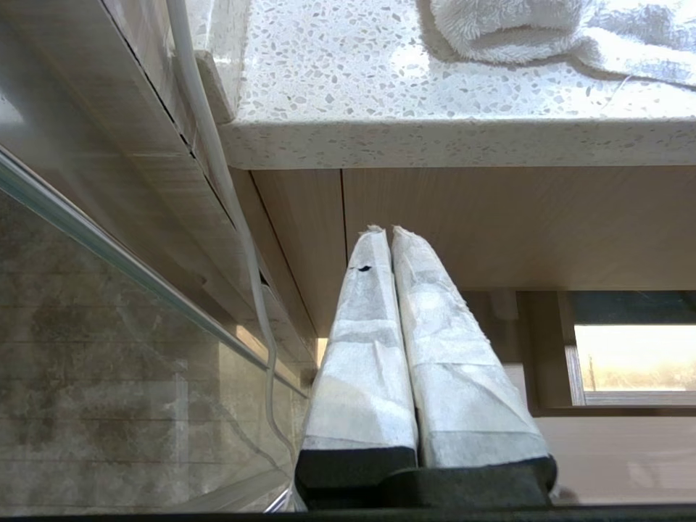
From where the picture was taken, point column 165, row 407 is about 85.8 cm away.
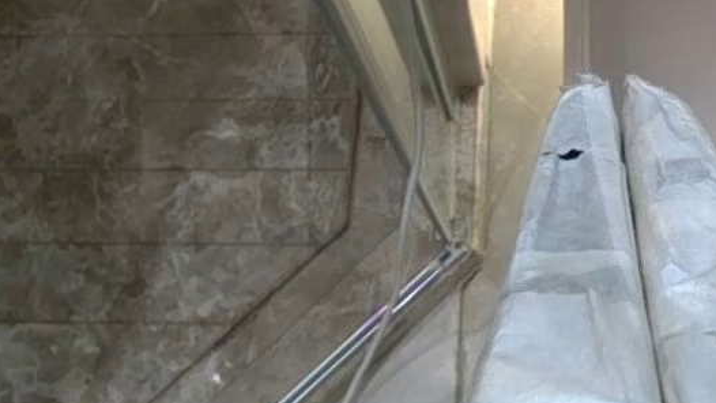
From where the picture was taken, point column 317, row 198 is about 84.7 cm away.
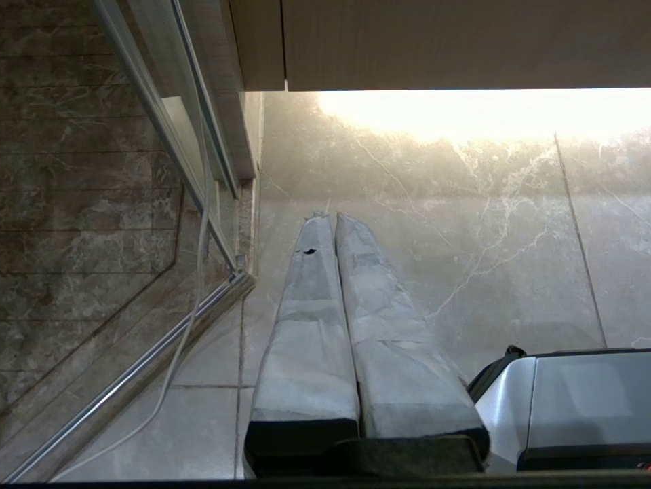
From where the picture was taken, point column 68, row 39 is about 79.1 cm away.
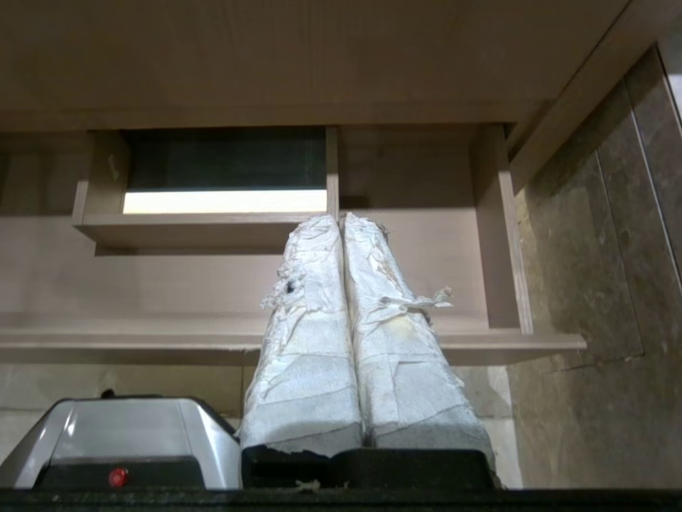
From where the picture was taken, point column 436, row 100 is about 60.6 cm away.
